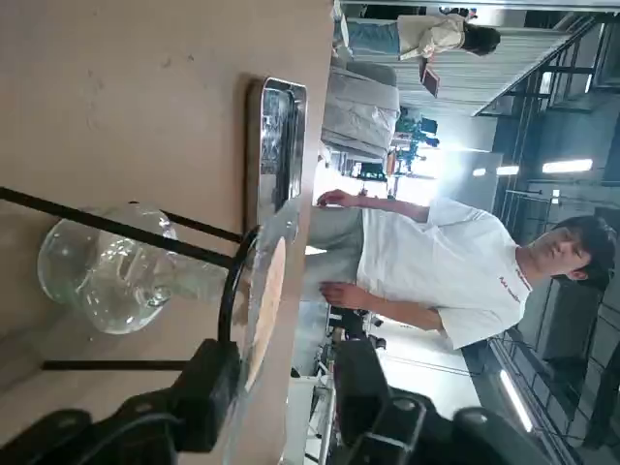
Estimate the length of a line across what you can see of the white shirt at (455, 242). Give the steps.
Real span ≈ 39.4 cm
Opposite edges: (417, 302), (478, 209)
Span in pixels = √((478 - 417)² + (302 - 209)²) = 111 px
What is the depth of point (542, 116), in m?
5.041
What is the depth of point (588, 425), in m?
3.577
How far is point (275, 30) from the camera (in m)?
0.497
